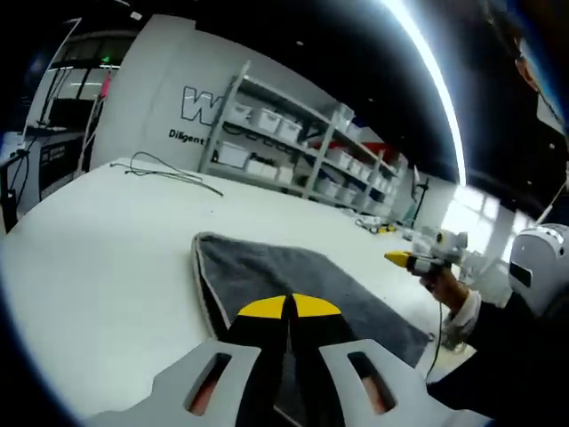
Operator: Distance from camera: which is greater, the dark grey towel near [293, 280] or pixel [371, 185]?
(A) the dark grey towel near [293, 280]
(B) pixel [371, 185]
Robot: B
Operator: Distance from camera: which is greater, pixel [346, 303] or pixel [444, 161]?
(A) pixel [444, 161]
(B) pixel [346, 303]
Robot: A
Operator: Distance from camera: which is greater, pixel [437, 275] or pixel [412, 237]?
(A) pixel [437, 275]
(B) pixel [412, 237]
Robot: B
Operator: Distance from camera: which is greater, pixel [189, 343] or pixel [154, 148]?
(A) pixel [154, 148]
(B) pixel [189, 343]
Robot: A
